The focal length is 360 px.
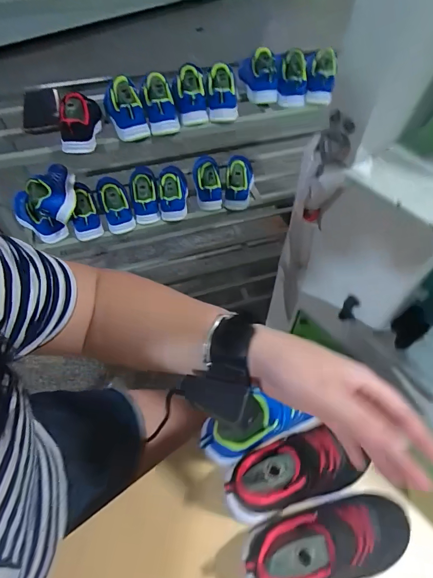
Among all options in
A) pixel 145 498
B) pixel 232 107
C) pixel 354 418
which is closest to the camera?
pixel 354 418

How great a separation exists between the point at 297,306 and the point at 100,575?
1.235 feet

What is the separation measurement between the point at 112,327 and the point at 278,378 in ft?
0.566

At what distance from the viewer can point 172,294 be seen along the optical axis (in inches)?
14.68

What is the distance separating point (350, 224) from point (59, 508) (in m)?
0.436

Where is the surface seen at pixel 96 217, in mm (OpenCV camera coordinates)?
(-292, -173, 879)

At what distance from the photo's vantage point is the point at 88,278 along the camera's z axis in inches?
15.04

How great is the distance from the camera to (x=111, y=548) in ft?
1.289

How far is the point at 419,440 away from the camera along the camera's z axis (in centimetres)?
28.2

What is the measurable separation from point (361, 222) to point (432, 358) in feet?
0.650

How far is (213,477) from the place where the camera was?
44.0 cm

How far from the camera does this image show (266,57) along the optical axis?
77.7 centimetres

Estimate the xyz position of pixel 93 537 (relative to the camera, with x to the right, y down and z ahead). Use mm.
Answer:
(-136, 274, 399)

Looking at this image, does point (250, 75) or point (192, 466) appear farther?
point (250, 75)

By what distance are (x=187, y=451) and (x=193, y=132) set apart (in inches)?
23.91

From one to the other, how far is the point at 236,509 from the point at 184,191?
2.348 ft

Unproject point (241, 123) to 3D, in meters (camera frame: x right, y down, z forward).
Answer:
(0.053, -0.346, 0.758)

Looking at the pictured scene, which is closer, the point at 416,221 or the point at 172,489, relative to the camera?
the point at 416,221

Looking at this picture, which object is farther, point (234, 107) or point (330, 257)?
point (234, 107)

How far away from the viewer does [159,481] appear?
17.01 inches

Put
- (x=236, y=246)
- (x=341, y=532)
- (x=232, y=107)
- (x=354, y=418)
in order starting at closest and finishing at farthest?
(x=354, y=418) → (x=341, y=532) → (x=232, y=107) → (x=236, y=246)

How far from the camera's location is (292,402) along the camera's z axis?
0.325m

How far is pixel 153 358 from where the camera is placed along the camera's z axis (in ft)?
1.157
